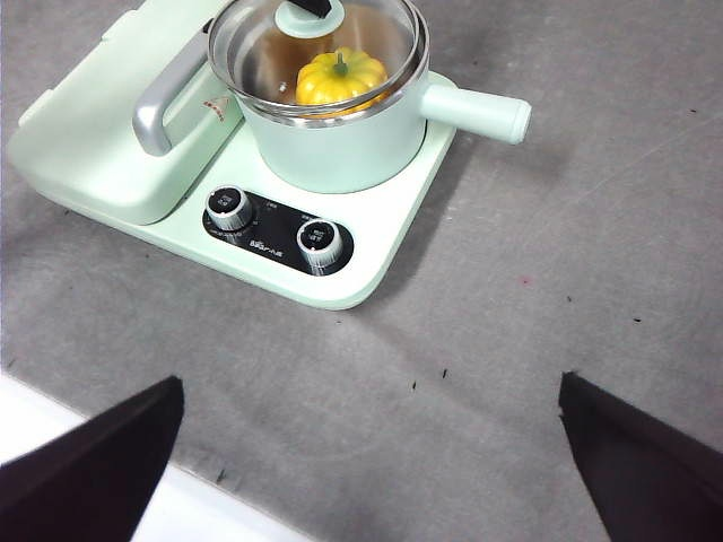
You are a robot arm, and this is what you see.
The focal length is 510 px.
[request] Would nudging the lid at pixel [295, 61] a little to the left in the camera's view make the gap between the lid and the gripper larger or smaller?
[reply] Larger
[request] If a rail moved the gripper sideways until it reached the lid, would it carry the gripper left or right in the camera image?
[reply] Left
